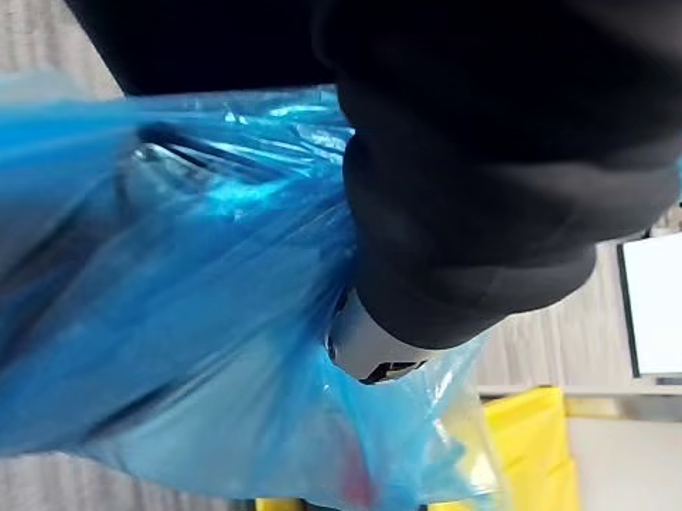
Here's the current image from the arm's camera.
> Find the distance between the spot at pixel 171,303 and the camera.
12.0 cm
> Where along the depth axis is the bag located at 118,341, counting from the camera?
12.2 cm
